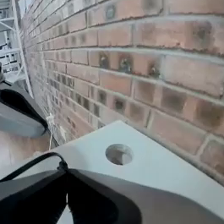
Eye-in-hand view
Roughly how far is point (x=138, y=47) from point (x=133, y=1) in the actual scene? Tell me briefly. -> Just about 0.098 meters.
What is the range offset of point (x=112, y=72) behind point (x=154, y=100)? Tell me briefly. -> Just about 0.060 meters.
Which one is closer to the lens, point (x=111, y=132) or point (x=128, y=160), in this image? Tell me briefly. -> The nearer one is point (x=128, y=160).
depth of point (x=178, y=153)
Tell me briefly. -> 0.268 meters from the camera.
Next, the distance between point (x=178, y=153) and point (x=128, y=160). Tell me briefly. -> ~0.106 meters
